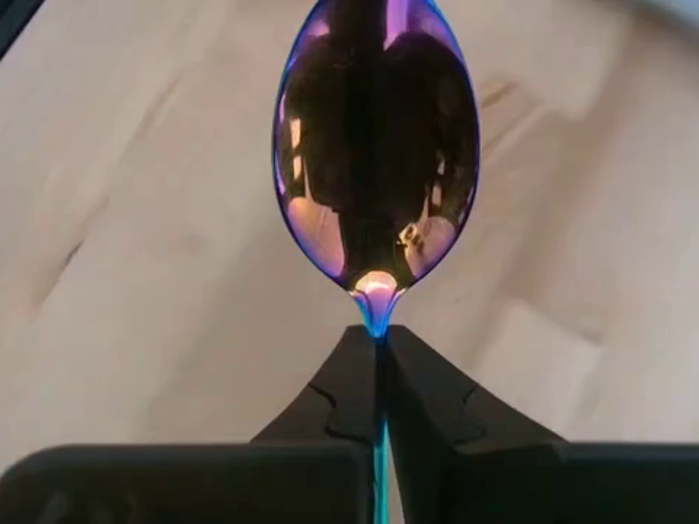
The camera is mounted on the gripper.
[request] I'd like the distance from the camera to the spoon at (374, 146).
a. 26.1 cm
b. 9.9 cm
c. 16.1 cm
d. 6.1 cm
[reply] b
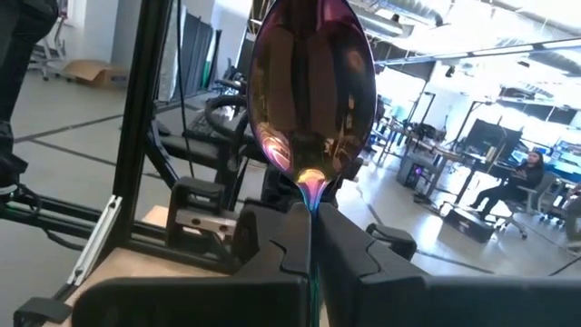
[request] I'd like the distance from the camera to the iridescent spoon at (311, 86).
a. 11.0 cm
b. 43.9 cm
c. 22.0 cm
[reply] a
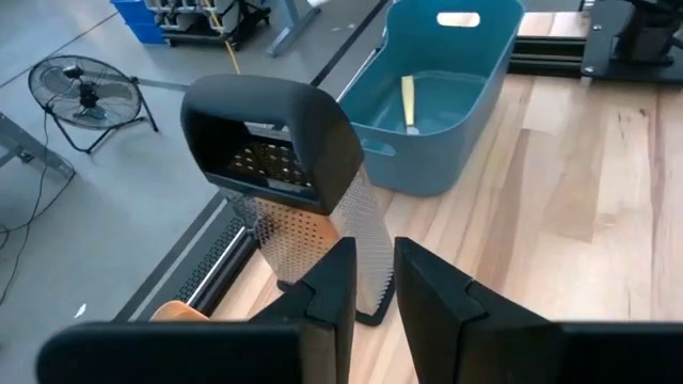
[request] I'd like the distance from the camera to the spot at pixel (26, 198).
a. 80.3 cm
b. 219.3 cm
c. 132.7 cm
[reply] b
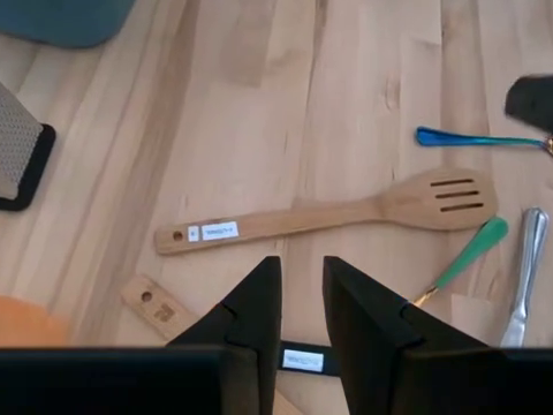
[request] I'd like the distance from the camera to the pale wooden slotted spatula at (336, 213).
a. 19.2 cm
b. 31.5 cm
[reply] b
